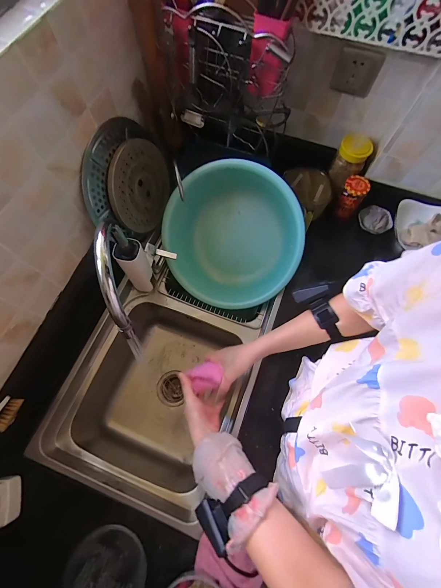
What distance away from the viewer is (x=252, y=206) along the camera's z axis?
28.37 inches

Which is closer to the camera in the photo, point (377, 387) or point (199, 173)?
point (377, 387)

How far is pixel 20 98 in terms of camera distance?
1.274 ft

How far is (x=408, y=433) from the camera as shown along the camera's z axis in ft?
0.816

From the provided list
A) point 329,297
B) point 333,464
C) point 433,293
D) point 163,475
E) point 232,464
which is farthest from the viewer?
point 163,475

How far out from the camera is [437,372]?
22.8cm

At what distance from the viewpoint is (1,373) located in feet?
1.716

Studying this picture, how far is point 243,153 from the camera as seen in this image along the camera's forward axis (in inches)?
33.11

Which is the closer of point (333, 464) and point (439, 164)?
point (333, 464)

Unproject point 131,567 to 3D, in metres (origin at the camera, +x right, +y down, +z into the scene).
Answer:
(-0.167, 0.515, 0.503)

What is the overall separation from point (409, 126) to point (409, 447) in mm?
680

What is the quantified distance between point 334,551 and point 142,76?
0.910m

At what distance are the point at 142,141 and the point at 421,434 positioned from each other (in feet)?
2.435

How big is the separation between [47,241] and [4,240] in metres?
0.089

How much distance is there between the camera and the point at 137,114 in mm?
649

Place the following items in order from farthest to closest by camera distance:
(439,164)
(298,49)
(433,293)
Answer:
(439,164) > (298,49) > (433,293)

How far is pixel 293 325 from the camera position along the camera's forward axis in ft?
1.673

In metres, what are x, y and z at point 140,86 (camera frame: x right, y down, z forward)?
(-0.186, -0.481, 0.618)

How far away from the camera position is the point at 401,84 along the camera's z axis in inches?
21.45

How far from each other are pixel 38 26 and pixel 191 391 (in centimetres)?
63.0

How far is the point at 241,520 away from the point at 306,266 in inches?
35.09

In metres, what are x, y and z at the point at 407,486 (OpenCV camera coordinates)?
(0.164, 0.169, 0.234)

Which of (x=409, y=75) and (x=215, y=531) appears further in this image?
(x=409, y=75)
